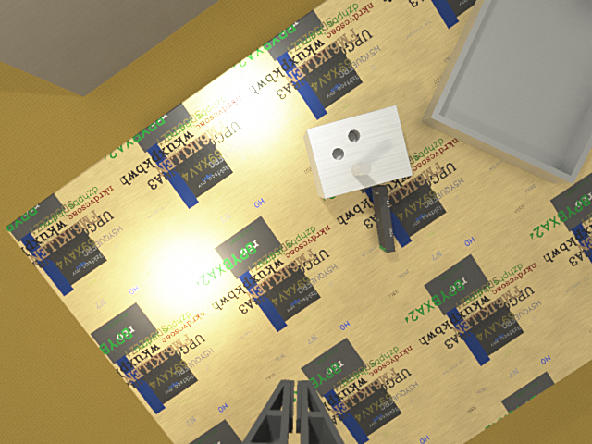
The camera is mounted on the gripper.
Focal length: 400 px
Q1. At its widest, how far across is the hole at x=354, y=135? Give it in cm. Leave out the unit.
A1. 1.2

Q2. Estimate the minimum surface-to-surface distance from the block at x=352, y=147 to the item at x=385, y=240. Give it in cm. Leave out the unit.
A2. 0.5

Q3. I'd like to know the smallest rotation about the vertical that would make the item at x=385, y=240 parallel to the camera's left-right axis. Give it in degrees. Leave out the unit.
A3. 81

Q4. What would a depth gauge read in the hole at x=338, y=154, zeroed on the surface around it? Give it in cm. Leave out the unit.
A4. 2.0

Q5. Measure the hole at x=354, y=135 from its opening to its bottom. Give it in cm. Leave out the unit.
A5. 2.3

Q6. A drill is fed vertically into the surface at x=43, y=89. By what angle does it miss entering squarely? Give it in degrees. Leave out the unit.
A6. 0

